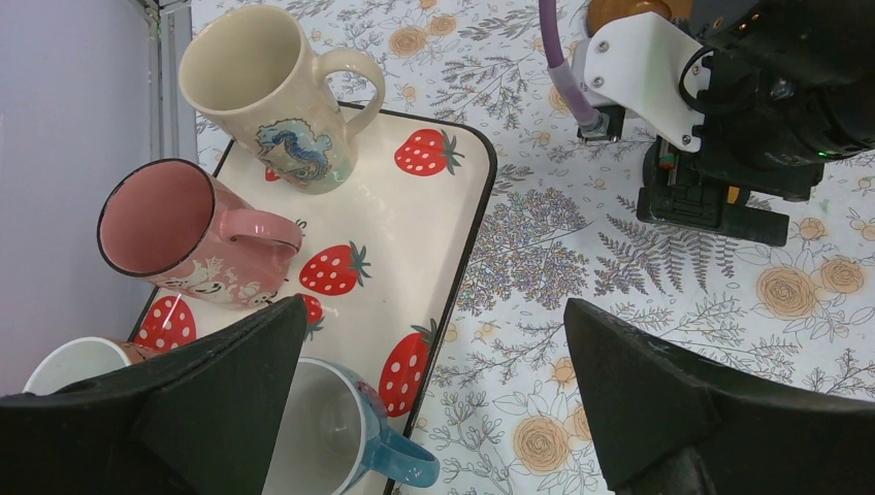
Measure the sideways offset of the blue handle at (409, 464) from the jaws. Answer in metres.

left: 0.015 m

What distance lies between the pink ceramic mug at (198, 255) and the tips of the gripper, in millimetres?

207 mm

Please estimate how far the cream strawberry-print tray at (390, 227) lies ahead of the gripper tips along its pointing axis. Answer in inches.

7.4 in

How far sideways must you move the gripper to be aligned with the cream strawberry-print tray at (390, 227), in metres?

left: 0.042 m

